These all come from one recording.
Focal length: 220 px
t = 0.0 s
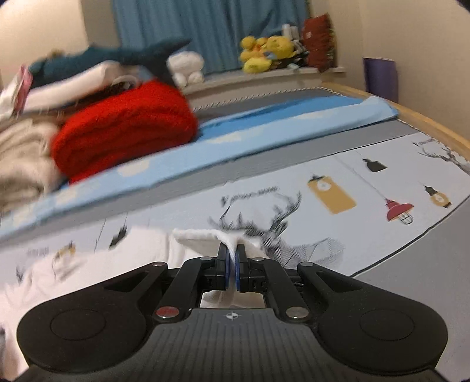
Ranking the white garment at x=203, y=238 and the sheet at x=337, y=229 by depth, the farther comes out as the sheet.
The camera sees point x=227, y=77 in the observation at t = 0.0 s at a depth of 1156 mm.
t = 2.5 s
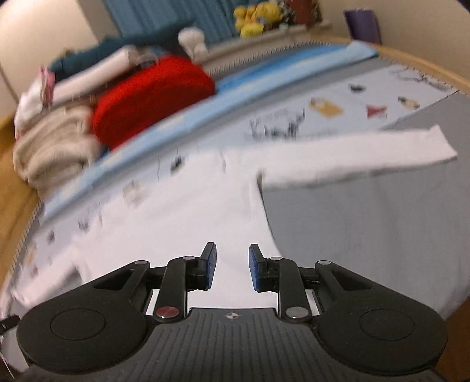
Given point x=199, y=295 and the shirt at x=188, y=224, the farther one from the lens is the shirt at x=188, y=224.
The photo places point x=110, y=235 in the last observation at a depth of 470 mm.
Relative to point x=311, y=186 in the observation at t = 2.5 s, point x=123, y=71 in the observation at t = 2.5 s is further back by 404 mm.
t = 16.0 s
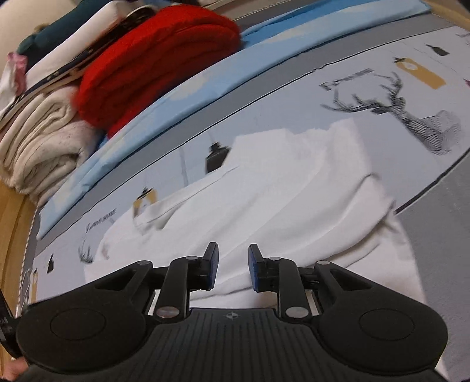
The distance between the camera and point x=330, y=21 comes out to 445 mm.
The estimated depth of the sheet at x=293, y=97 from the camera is 370 mm.
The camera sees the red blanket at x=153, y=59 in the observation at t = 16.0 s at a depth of 515 mm.
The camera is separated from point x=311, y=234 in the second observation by 301 mm.
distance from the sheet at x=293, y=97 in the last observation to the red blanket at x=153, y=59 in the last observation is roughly 428 mm
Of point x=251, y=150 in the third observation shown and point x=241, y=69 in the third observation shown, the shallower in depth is point x=251, y=150 in the third observation shown.
